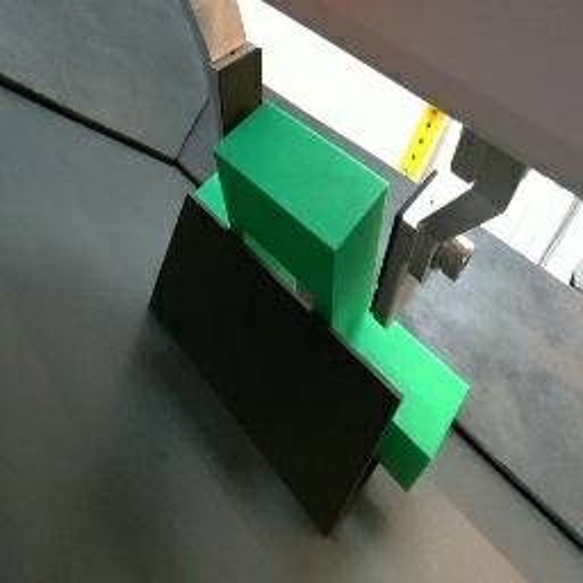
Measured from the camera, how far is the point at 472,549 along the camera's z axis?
184mm

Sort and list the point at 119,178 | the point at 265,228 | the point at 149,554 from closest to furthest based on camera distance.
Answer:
1. the point at 149,554
2. the point at 265,228
3. the point at 119,178

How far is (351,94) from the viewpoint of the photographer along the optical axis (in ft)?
2.111

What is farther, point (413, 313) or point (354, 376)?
point (413, 313)

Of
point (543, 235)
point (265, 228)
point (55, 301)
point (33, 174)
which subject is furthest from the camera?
point (543, 235)

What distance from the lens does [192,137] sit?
520 millimetres

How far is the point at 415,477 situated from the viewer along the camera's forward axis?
0.503ft

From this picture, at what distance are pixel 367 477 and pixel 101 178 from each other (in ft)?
0.857

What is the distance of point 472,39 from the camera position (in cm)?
7.4

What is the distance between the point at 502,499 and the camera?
0.262 m

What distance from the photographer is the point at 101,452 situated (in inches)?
4.15

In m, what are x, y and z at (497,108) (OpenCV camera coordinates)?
(0.046, -0.030, 0.076)

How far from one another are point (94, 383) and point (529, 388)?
0.364m

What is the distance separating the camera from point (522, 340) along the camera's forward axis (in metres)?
0.355

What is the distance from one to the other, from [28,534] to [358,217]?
0.137 meters

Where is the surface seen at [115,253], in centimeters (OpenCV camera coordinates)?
(-9.8, -1.7, 20.5)

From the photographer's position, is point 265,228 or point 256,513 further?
point 265,228

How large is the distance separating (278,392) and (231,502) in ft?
0.123

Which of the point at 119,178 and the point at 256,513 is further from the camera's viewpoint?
the point at 119,178

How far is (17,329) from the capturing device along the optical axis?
0.122 meters

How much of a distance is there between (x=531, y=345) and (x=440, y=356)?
93 millimetres

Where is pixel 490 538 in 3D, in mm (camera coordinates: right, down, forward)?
(119, 106, 204)

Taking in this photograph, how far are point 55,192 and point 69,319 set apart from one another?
0.369 feet
